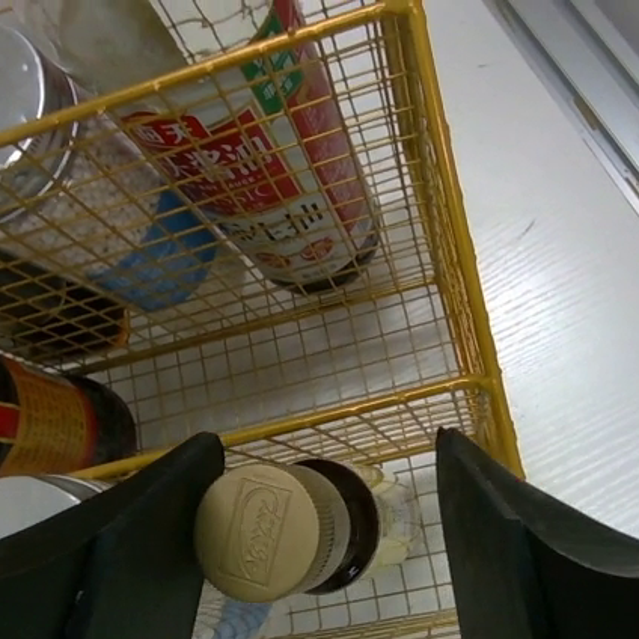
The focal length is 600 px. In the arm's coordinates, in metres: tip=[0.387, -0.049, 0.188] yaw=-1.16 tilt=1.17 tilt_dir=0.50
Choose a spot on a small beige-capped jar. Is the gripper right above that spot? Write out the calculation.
Small beige-capped jar: at (264, 531)
Going straight down, the gripper lands at: (406, 490)
Error right in the picture ≈ -0.003 m
Error up in the picture ≈ -0.022 m
Picture right, in the arm's axes = (cos(yaw), sin(yaw)) = (cos(-1.16), sin(-1.16)) = (0.399, -0.917)
Picture up, in the arm's axes = (-sin(yaw), cos(yaw)) = (0.917, 0.399)
Move = error right * picture right + error up * picture up = -0.003 * (0.399, -0.917) + (-0.022) * (0.917, 0.399) = (-0.021, -0.006) m
Goal = tip + move = (0.387, -0.049) + (-0.021, -0.006) = (0.366, -0.055) m
Distance to move = sqrt((-0.021)^2 + (-0.006)^2) = 0.022 m
Lined up (within 0.02 m)? 0.022 >= 0.02, so no
